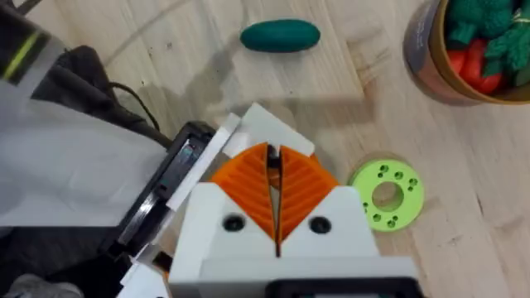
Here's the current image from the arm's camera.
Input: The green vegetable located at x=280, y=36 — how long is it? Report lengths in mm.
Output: 91
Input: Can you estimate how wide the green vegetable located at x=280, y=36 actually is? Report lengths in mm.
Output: 35
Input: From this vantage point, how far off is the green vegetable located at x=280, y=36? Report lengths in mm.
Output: 334
